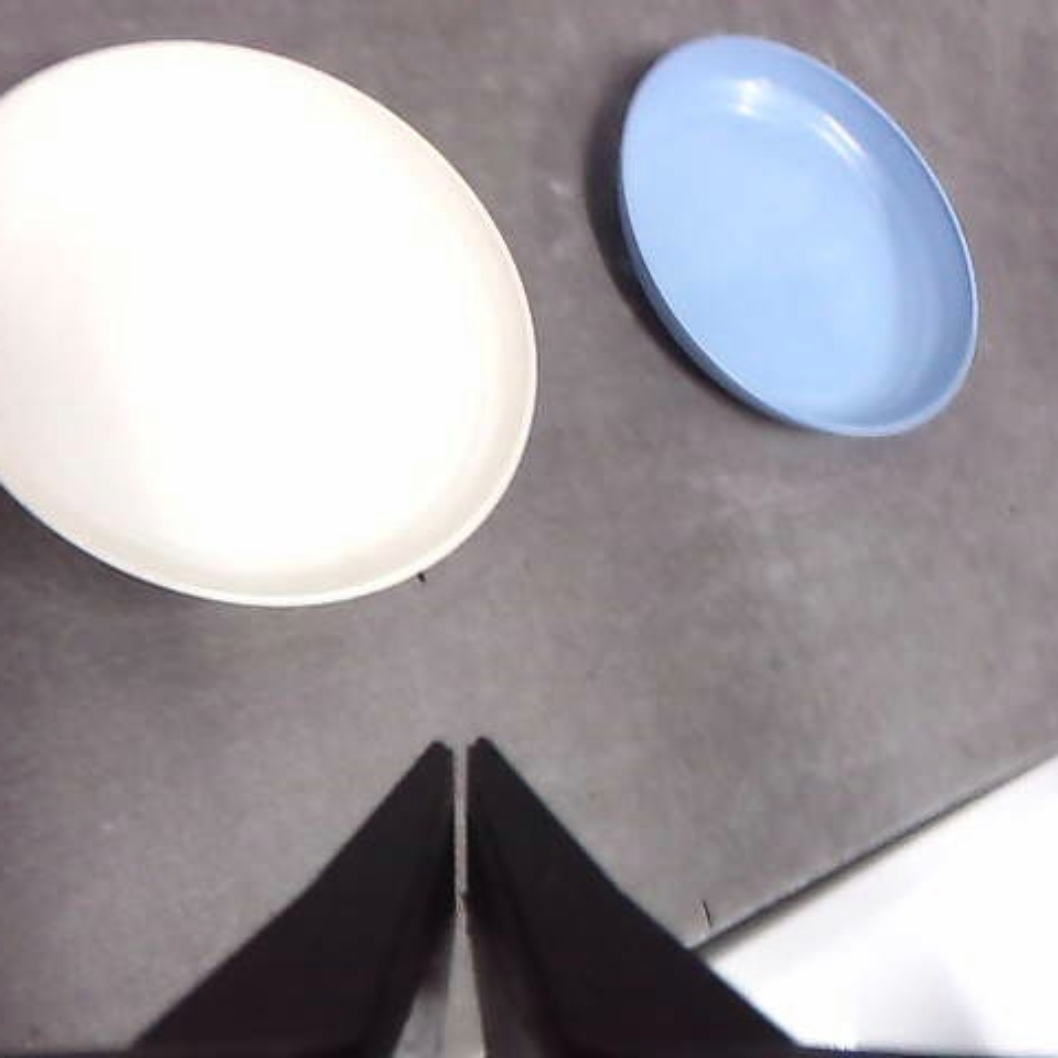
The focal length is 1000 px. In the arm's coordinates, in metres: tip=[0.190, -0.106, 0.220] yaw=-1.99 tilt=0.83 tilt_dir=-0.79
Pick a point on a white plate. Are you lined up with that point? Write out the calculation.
White plate: pixel (228, 316)
Where the gripper would land if it went straight down: (215, 880)
Offset right in the picture ≈ -0.014 m
Offset up in the picture ≈ 0.183 m
Picture right, in the arm's axes = (cos(yaw), sin(yaw)) = (cos(-1.99), sin(-1.99)) = (-0.407, -0.913)
Picture up, in the arm's axes = (-sin(yaw), cos(yaw)) = (0.913, -0.407)
Move = offset right × picture right + offset up × picture up = -0.014 × (-0.407, -0.913) + 0.183 × (0.913, -0.407) = (0.173, -0.062) m
Goal = tip + move = (0.190, -0.106) + (0.173, -0.062) = (0.363, -0.168) m
Length of the move = √(0.173² + (-0.062)²) = 0.184 m
Lined up (within 0.02 m)? 0.184 ≥ 0.02, so no
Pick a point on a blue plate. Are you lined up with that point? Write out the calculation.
Blue plate: pixel (799, 232)
Where the gripper would land if it went straight down: (215, 880)
Offset right in the picture ≈ 0.250 m
Offset up in the picture ≈ 0.299 m
Picture right, in the arm's axes = (cos(yaw), sin(yaw)) = (cos(-1.99), sin(-1.99)) = (-0.407, -0.913)
Picture up, in the arm's axes = (-sin(yaw), cos(yaw)) = (0.913, -0.407)
Move = offset right × picture right + offset up × picture up = 0.250 × (-0.407, -0.913) + 0.299 × (0.913, -0.407) = (0.171, -0.350) m
Goal = tip + move = (0.190, -0.106) + (0.171, -0.350) = (0.361, -0.456) m
Length of the move = √(0.171² + (-0.350)²) = 0.390 m
Lined up (within 0.02 m)? 0.390 ≥ 0.02, so no
